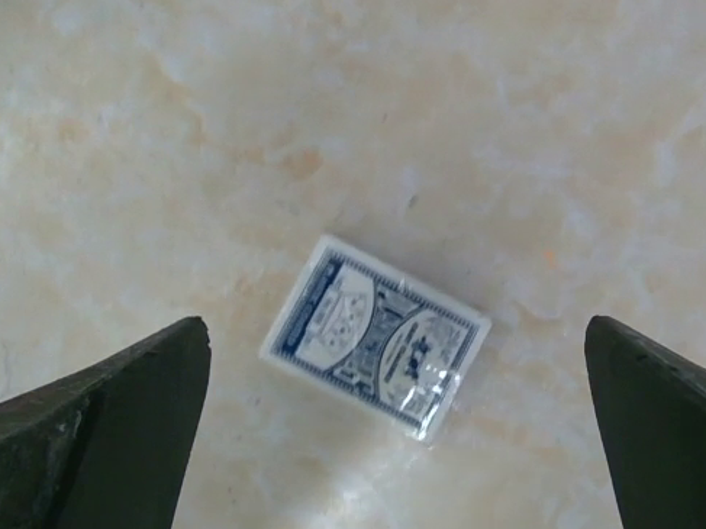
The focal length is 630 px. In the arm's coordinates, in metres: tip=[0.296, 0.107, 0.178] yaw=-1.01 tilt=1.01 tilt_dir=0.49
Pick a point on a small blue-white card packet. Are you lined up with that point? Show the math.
Small blue-white card packet: pixel (373, 334)
Going straight down, the gripper lands at: (366, 330)
Error right in the picture ≈ 0.003 m
Error up in the picture ≈ -0.002 m
Picture right, in the arm's axes = (cos(yaw), sin(yaw)) = (cos(-1.01), sin(-1.01)) = (0.532, -0.847)
Picture up, in the arm's axes = (-sin(yaw), cos(yaw)) = (0.847, 0.532)
Move = error right * picture right + error up * picture up = 0.003 * (0.532, -0.847) + (-0.002) * (0.847, 0.532) = (0.000, -0.004) m
Target = tip + move = (0.296, 0.107) + (0.000, -0.004) = (0.296, 0.103) m
Length of the move = sqrt(0.000^2 + (-0.004)^2) = 0.004 m
Lined up (within 0.02 m)? 0.004 < 0.02, so yes
